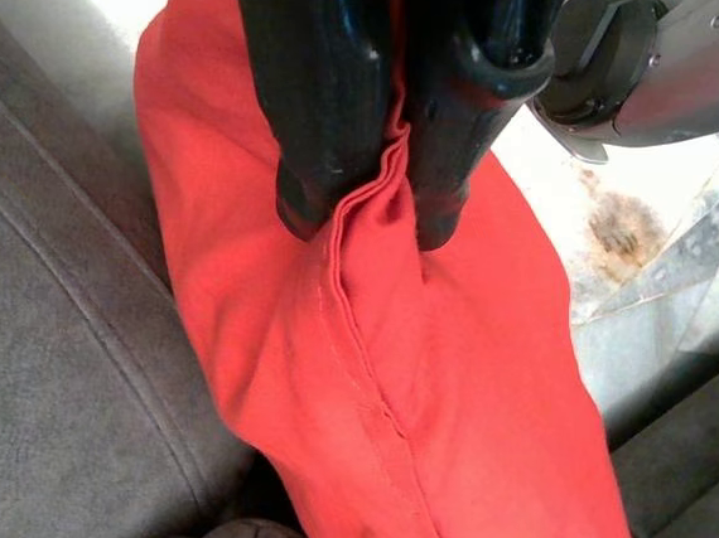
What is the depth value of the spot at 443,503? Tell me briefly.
101 mm or so.
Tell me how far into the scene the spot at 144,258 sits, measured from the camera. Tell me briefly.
About 229 mm.
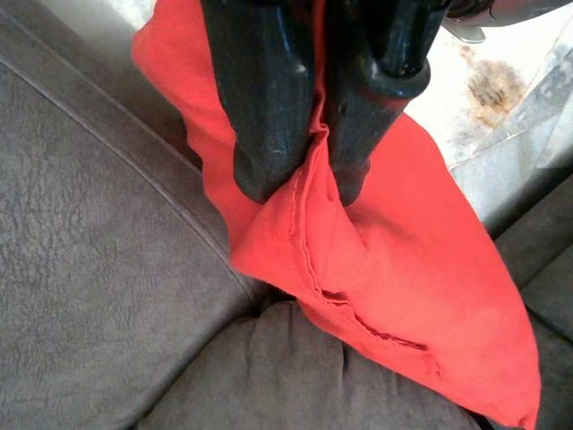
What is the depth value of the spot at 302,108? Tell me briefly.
59 mm or so.
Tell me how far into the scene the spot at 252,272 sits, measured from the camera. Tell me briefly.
About 88 mm.
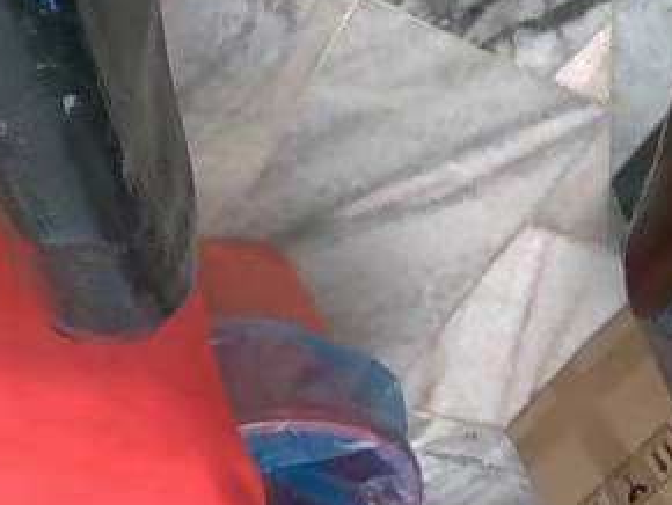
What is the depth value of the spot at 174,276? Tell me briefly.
91 mm or so.
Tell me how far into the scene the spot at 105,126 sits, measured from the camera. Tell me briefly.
About 65 mm.
